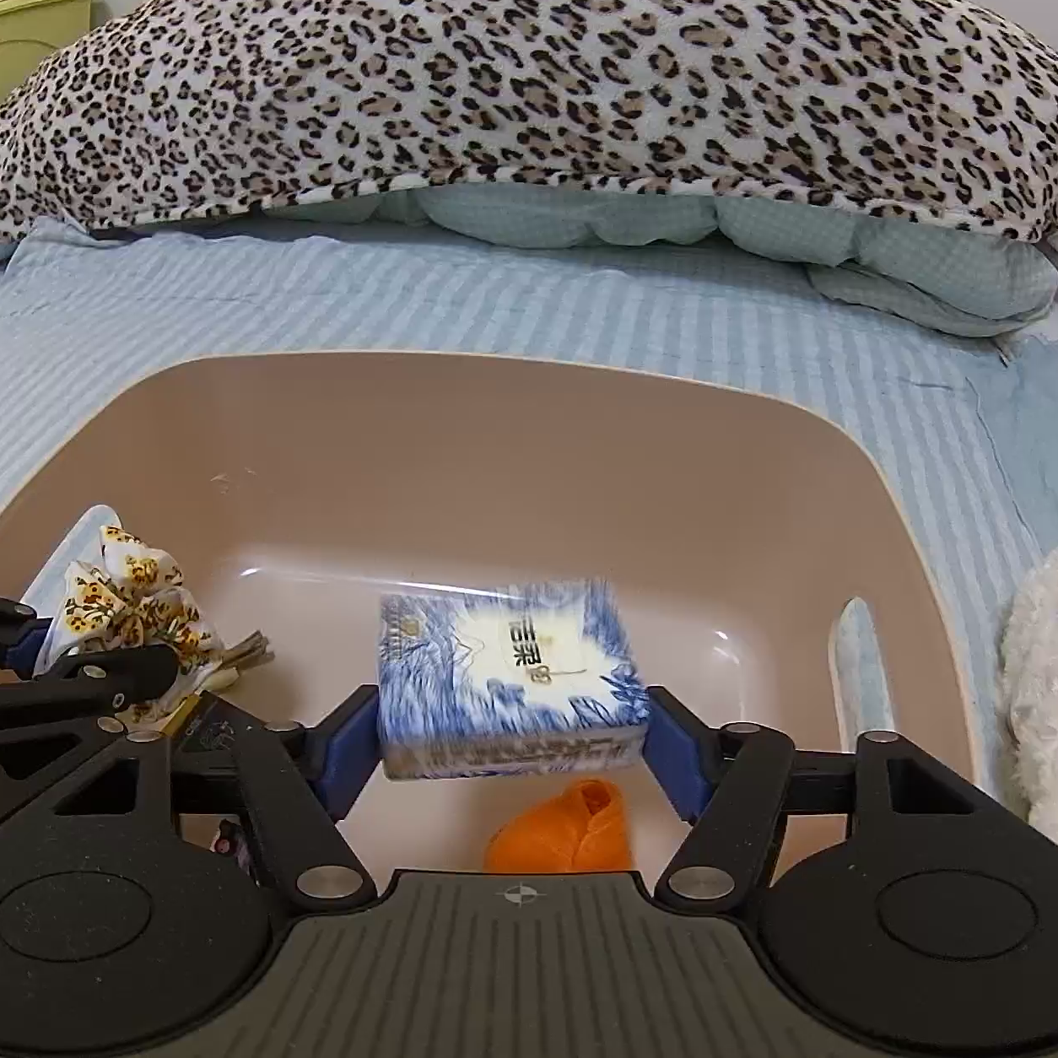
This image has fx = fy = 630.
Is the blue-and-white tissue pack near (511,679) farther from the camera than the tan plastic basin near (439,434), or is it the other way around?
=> The tan plastic basin
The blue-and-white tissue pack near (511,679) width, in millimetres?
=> Approximately 55 mm
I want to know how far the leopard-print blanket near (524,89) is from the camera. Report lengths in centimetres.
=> Approximately 42.6 cm
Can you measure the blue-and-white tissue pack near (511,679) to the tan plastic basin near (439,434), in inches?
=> Approximately 5.5 in
